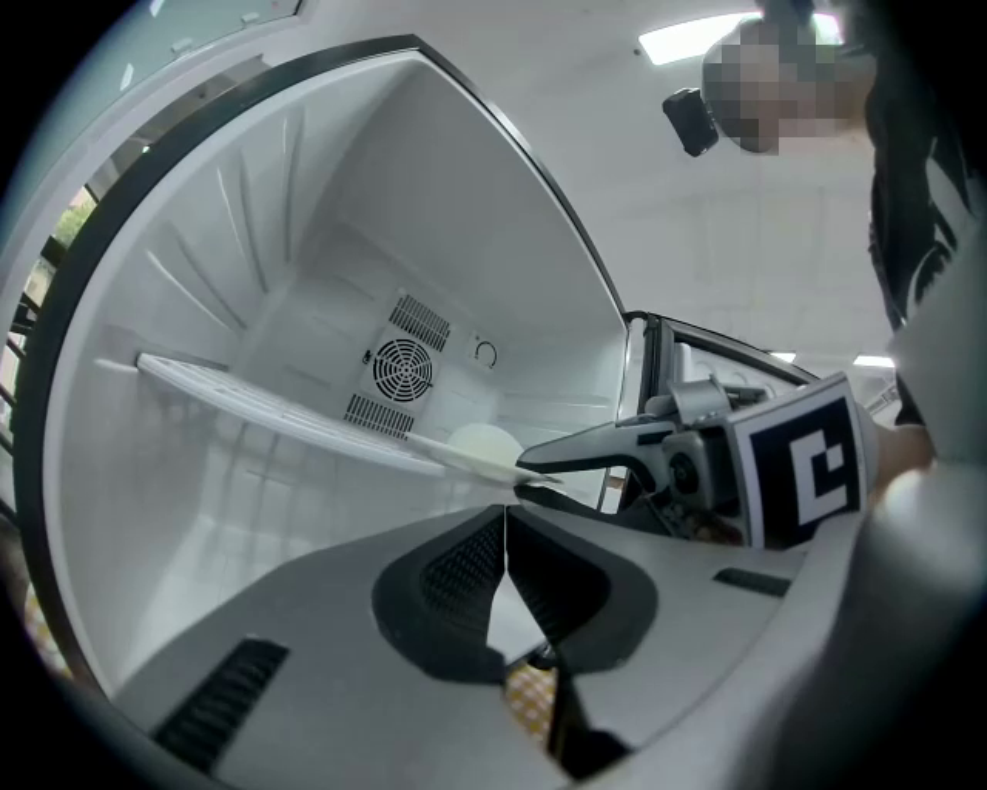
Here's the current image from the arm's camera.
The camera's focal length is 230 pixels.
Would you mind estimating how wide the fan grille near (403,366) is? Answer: Approx. 7.7 cm.
